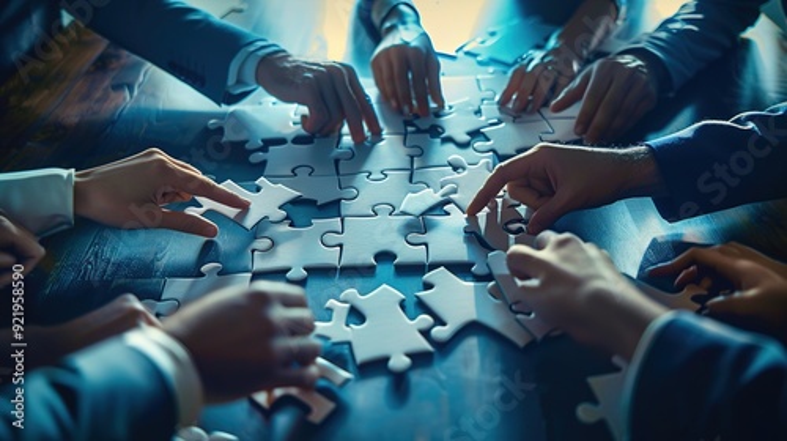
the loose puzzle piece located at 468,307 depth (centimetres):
94.9
